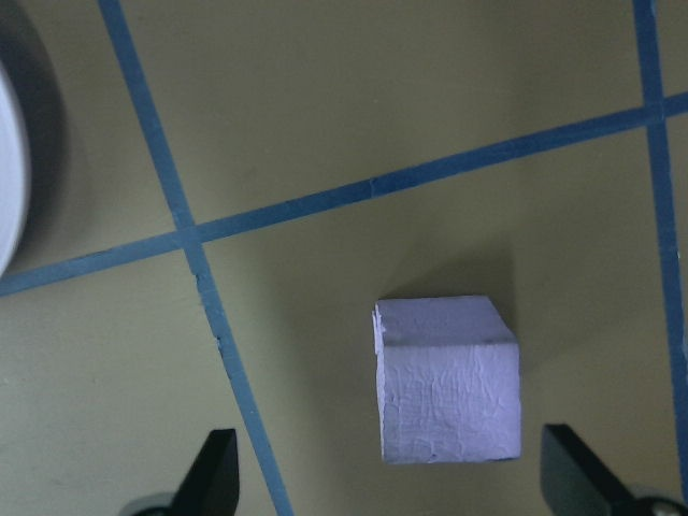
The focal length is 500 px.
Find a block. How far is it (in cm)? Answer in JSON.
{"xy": [447, 380], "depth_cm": 21.2}
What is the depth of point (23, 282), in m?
0.26
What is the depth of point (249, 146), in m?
0.24
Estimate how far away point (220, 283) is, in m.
0.26
